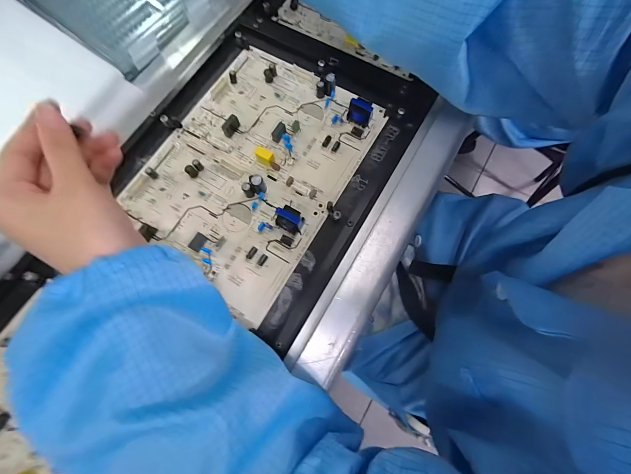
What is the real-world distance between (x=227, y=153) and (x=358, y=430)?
0.985 feet

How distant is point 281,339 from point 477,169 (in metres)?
1.15

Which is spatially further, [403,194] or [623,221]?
[403,194]

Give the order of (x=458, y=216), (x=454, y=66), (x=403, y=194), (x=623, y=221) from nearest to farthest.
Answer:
(x=623, y=221), (x=454, y=66), (x=403, y=194), (x=458, y=216)

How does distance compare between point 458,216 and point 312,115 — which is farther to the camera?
point 458,216

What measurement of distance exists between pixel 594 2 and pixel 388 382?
42.6 centimetres

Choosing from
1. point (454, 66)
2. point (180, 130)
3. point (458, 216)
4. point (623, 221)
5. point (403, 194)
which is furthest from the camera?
point (458, 216)

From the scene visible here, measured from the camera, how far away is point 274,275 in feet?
0.89

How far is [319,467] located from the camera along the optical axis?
0.17 metres

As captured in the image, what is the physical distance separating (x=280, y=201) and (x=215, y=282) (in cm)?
10.3

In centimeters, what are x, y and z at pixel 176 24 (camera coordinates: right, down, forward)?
(-16.4, -25.0, 32.7)

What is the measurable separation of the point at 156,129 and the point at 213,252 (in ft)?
0.52

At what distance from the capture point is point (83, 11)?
0.31 meters

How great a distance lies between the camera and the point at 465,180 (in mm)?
1118

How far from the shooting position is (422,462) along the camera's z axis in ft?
0.57

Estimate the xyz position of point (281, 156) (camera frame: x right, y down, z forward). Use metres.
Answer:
(-0.038, -0.089, 0.306)

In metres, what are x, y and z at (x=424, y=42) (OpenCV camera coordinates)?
(0.089, -0.158, 0.226)

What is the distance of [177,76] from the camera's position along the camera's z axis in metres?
0.33

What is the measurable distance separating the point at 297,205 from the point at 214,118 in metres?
0.14

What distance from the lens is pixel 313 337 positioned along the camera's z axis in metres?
0.25

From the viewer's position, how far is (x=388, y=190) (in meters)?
0.29

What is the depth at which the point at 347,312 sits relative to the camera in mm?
251

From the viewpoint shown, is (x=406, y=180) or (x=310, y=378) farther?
(x=406, y=180)
